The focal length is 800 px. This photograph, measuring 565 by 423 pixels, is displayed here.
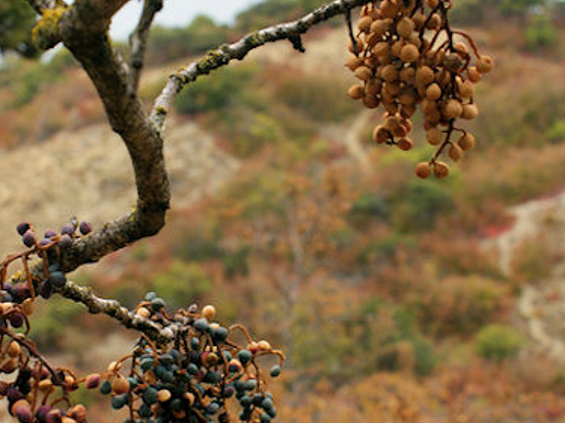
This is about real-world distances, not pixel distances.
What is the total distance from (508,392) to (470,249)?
10151 mm

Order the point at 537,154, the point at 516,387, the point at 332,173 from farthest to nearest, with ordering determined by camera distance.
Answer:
1. the point at 537,154
2. the point at 516,387
3. the point at 332,173

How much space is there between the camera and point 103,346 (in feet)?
53.2

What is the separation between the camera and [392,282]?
18506 millimetres

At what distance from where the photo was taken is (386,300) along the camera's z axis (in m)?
17.8

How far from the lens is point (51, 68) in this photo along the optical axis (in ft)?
106

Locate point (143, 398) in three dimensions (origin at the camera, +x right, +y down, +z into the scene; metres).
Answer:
(-0.25, 0.34, 1.46)

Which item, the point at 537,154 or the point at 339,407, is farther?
the point at 537,154

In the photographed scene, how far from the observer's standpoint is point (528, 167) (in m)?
22.4

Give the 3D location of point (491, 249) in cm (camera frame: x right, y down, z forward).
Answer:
(493, 89, 1973)

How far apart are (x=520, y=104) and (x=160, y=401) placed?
991 inches

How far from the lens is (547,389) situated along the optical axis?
14.8 meters

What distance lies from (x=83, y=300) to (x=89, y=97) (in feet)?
93.4

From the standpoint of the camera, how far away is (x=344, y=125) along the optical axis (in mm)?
27657

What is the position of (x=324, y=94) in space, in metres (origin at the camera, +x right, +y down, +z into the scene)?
(1.43, -4.08, 28.16)

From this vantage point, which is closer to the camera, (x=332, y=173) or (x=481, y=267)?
(x=332, y=173)

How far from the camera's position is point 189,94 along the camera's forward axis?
89.3ft

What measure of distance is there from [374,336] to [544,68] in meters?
16.4

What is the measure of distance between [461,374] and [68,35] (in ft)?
46.9

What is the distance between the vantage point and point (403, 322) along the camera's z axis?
640 inches

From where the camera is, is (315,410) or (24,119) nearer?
(315,410)

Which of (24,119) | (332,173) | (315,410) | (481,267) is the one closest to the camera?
(315,410)

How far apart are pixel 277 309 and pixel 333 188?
317 cm
